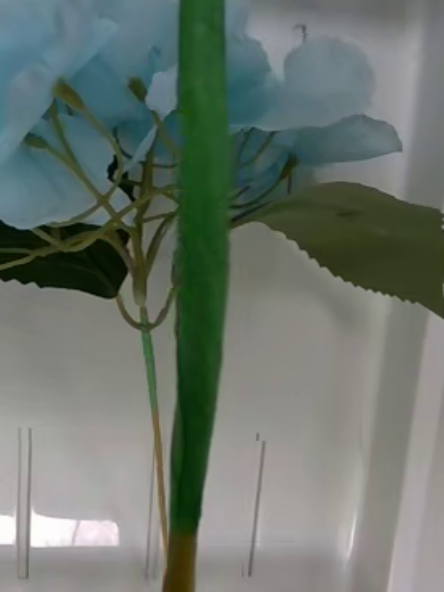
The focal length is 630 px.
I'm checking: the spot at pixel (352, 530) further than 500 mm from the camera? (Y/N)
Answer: N.
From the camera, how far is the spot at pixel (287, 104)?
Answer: About 222 mm.
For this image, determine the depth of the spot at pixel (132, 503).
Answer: About 284 mm.
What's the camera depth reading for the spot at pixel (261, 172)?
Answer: About 245 mm.
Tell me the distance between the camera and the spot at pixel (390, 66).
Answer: About 279 mm.
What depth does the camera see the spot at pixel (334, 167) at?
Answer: About 274 mm.
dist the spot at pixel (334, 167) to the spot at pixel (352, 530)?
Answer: About 176 mm.
